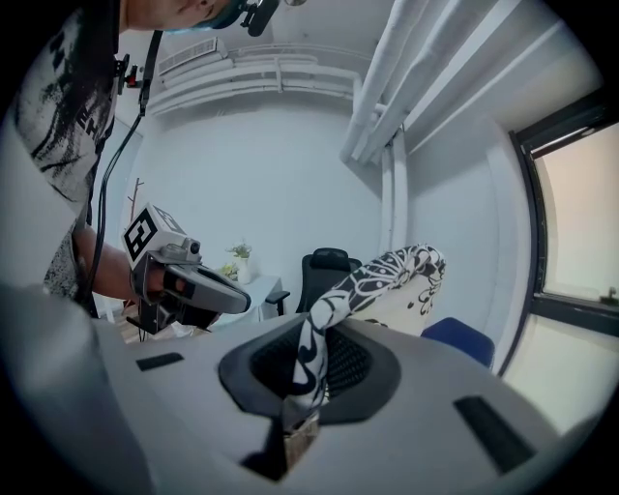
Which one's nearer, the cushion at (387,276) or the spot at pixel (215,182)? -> The cushion at (387,276)
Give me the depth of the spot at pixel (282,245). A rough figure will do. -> 1.4 metres
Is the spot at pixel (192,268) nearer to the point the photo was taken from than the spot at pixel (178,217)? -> Yes
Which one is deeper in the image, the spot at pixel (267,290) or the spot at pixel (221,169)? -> The spot at pixel (221,169)
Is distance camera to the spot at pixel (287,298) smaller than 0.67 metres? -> No
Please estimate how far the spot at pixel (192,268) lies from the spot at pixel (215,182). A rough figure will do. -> 1.6 metres
